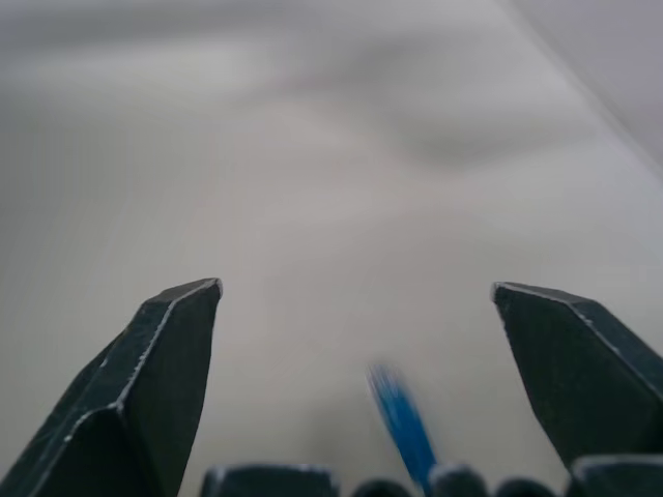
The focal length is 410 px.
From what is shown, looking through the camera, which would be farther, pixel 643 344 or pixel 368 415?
pixel 368 415

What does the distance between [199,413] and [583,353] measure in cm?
7.2

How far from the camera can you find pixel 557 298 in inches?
3.01

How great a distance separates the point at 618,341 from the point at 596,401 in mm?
11

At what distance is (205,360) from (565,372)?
0.231 ft

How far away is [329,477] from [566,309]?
0.167 ft

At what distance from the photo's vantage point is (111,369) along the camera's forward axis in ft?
0.198

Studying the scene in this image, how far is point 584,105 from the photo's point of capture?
8.45 inches

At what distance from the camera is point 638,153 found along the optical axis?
0.196 meters

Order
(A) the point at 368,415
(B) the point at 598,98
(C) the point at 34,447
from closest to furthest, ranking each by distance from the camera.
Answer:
(C) the point at 34,447 < (A) the point at 368,415 < (B) the point at 598,98

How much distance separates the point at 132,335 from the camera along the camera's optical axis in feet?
0.215

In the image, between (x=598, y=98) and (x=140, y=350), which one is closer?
(x=140, y=350)

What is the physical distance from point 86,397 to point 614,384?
0.078 metres

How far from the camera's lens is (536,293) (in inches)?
3.26

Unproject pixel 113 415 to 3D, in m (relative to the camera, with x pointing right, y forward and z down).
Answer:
(-0.030, 0.056, 0.023)

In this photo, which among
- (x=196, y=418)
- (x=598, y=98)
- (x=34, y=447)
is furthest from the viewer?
(x=598, y=98)

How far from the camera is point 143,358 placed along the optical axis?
6.2 centimetres

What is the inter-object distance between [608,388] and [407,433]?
0.208 ft

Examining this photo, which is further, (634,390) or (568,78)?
(568,78)

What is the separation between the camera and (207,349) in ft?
0.295

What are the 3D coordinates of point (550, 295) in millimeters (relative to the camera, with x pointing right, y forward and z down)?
(44, 79, 9)

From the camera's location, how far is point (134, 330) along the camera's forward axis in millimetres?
67

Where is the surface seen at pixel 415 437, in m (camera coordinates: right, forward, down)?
(0.025, 0.115, 0.053)
